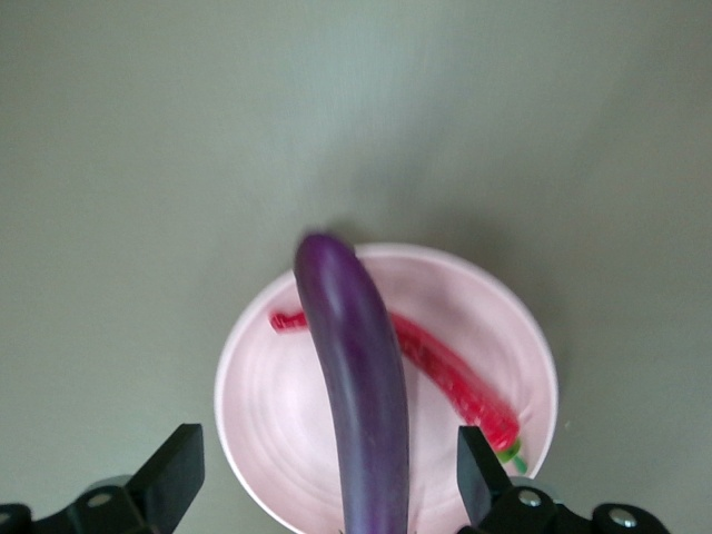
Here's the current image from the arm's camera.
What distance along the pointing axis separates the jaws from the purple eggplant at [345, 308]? Approx. 44 millimeters.
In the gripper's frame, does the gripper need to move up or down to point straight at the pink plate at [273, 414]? Down.
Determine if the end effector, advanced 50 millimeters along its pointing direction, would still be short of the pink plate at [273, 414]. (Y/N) Y.
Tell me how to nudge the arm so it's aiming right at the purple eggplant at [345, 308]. 4 millimeters to the right / 41 millimeters up.
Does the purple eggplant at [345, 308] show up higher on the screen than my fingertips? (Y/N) Y.
